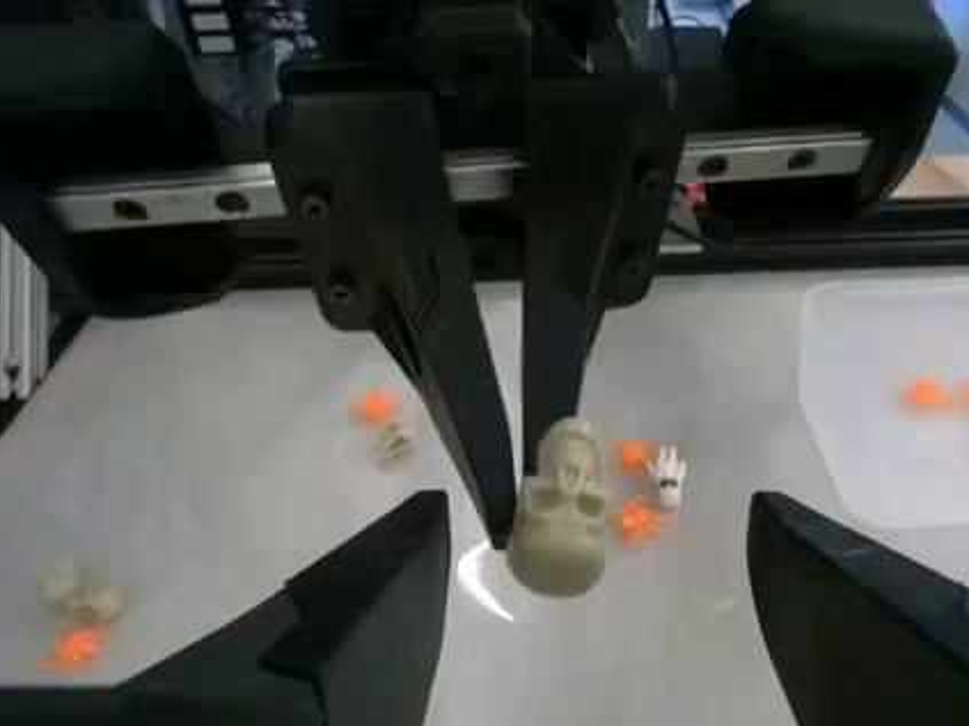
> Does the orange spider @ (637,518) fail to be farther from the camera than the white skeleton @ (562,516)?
no
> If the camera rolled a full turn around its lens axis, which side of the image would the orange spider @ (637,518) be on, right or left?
right
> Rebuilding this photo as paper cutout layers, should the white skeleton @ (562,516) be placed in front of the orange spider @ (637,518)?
yes
